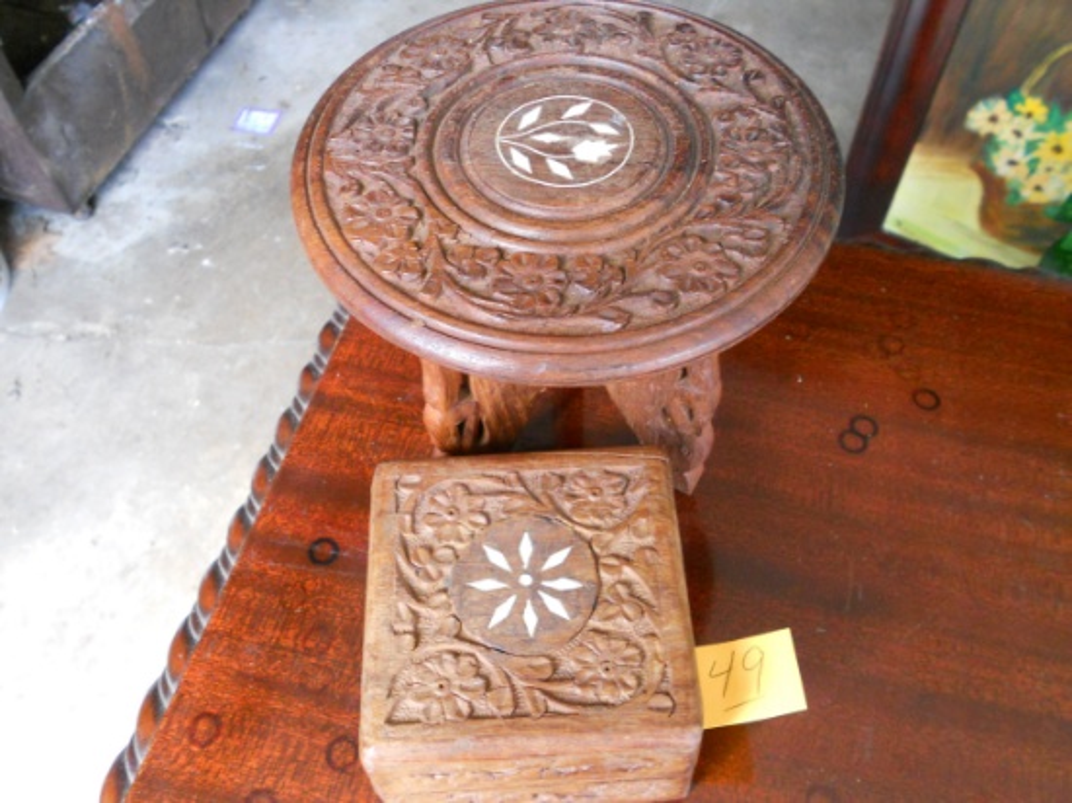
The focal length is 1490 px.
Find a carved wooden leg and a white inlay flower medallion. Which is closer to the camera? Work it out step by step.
Carved wooden leg: at (675, 414), depth ≈ 73.8 cm
White inlay flower medallion: at (527, 585), depth ≈ 66.5 cm
Depths: 66.5 < 73.8
Closer to the camera: white inlay flower medallion
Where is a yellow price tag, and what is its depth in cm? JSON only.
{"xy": [749, 679], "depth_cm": 72.9}
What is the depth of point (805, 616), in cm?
75.2
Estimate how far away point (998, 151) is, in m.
0.949
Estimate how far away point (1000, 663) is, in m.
0.733
